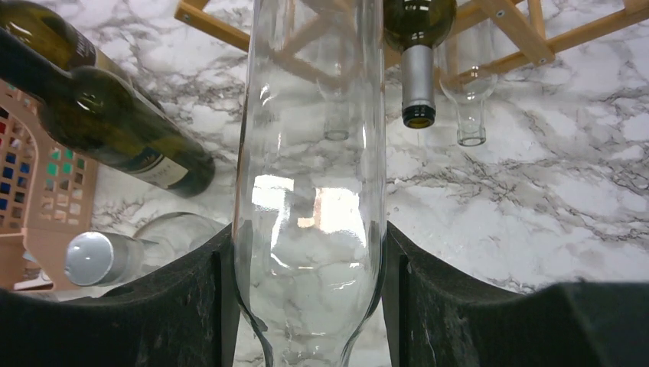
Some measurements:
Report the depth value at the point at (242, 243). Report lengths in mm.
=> 120mm or so.
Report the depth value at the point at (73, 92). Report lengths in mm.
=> 244mm or so.
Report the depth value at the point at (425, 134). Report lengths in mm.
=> 445mm or so.
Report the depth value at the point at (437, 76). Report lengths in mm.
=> 425mm or so.
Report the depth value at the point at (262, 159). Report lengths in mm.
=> 128mm or so.
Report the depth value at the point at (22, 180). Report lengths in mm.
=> 441mm or so.
